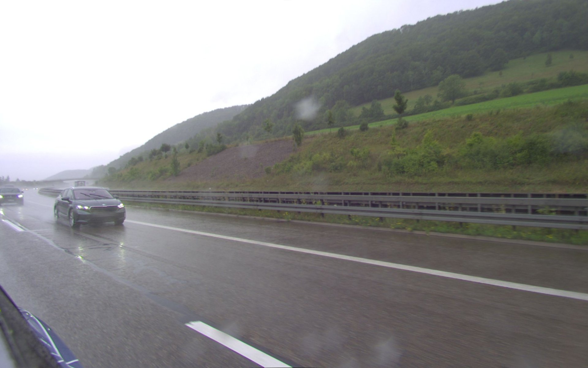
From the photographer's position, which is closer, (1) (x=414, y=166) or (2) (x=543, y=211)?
(2) (x=543, y=211)

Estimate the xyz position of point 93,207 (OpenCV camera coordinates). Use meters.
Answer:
(-9.09, 1.10, 14.17)

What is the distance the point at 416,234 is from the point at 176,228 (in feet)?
27.9

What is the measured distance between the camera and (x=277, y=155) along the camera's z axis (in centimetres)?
6443

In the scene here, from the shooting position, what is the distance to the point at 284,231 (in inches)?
548

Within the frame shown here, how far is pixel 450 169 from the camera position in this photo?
31.8 metres

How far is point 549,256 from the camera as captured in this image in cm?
782

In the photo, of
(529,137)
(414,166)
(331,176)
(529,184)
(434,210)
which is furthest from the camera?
(331,176)

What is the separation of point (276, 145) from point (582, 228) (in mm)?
67959

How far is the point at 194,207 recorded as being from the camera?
19.6 m

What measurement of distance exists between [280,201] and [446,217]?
8.80 meters

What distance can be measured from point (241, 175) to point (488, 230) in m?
54.2

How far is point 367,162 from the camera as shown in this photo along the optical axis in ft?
131

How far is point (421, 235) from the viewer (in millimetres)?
9757

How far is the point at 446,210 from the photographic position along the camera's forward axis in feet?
30.6

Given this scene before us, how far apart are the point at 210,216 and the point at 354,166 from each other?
90.8ft

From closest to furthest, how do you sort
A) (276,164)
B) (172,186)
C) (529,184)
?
(529,184) < (276,164) < (172,186)

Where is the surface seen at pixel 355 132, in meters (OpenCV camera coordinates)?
(12.08, -8.90, 55.73)

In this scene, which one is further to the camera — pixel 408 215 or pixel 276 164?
pixel 276 164

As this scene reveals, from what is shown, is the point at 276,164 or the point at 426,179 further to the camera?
the point at 276,164

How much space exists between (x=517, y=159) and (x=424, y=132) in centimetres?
1596

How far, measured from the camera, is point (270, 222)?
14.5 metres

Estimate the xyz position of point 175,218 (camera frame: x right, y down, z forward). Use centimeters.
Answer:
(-769, 234, 2068)
